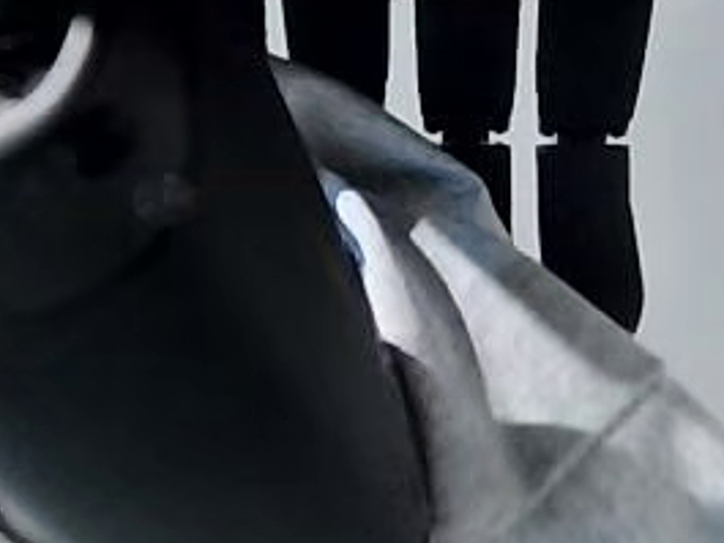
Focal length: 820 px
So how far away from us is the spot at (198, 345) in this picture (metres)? Approx. 0.066 metres
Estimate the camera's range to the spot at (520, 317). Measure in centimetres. Approx. 9.4 centimetres
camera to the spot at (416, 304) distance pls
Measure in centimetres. Approx. 9.4 centimetres
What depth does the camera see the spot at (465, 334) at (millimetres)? Approx. 95 millimetres
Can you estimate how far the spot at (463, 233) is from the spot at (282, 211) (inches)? Approx. 1.5 inches
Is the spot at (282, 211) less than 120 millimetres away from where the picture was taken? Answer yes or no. Yes
